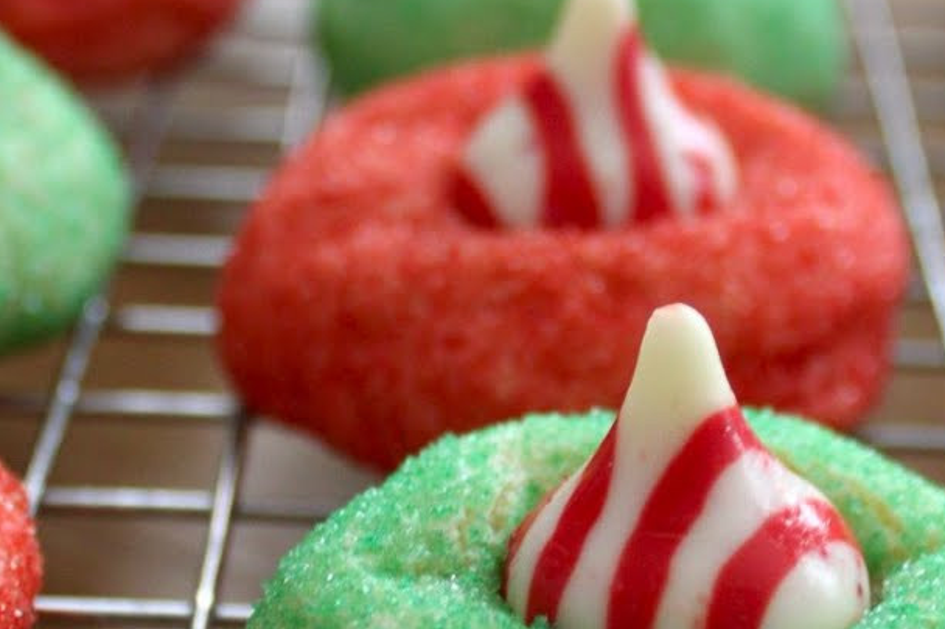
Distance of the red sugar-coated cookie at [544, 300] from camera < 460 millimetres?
yes
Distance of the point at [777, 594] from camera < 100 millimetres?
no
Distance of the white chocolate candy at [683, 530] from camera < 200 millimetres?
no
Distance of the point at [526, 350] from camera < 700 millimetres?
yes
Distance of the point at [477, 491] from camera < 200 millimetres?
no
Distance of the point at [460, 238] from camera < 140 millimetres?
no
